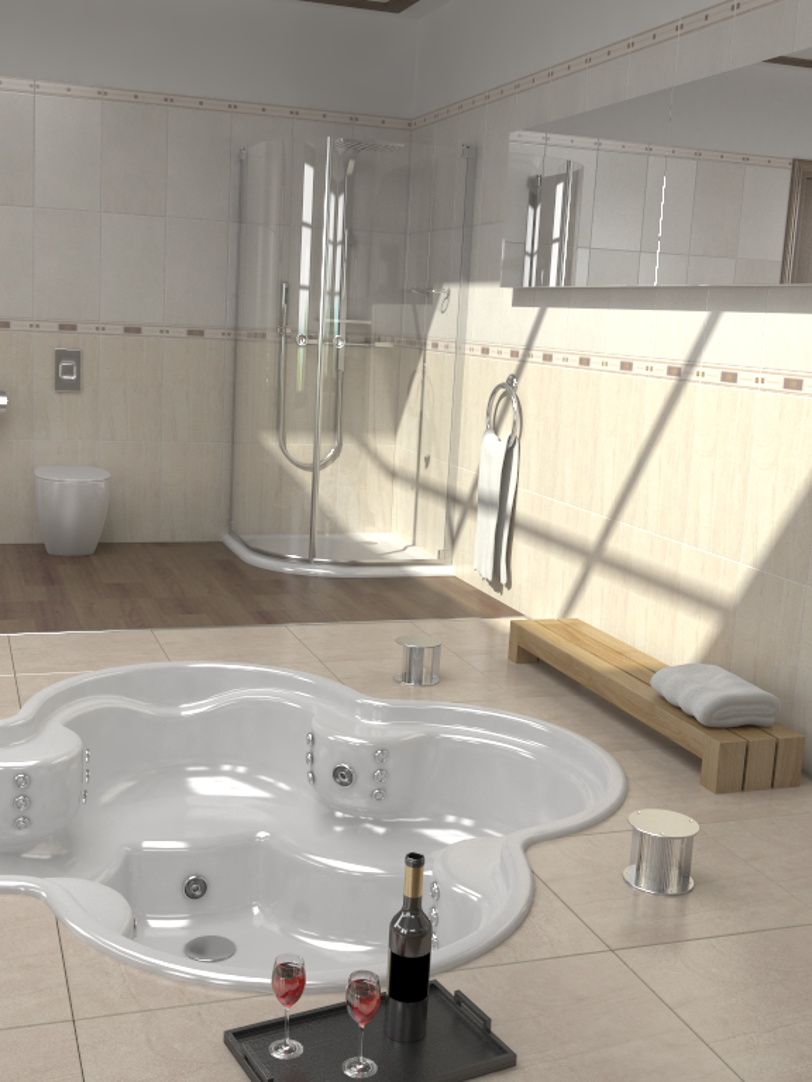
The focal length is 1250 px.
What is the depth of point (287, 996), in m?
1.948
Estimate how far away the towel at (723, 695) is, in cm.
344.0
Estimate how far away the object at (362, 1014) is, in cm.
193.7
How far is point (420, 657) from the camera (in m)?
4.010
